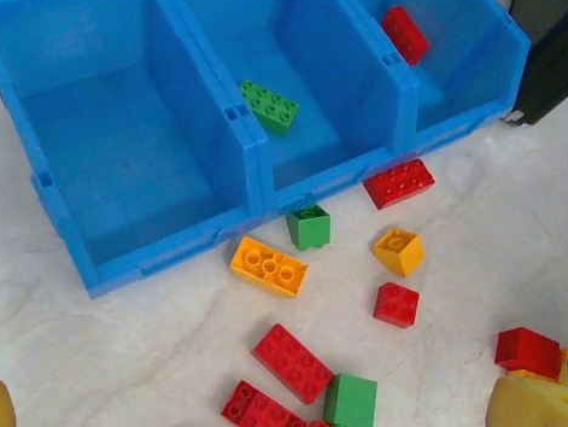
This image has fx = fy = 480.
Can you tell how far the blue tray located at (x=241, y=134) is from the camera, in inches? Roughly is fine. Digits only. 14
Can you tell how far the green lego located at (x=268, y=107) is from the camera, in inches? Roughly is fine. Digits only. 19
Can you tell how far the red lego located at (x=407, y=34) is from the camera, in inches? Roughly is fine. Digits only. 22
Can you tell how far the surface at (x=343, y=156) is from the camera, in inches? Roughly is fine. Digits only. 20
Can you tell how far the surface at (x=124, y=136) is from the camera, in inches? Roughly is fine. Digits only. 18
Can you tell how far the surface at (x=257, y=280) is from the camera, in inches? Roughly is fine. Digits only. 16
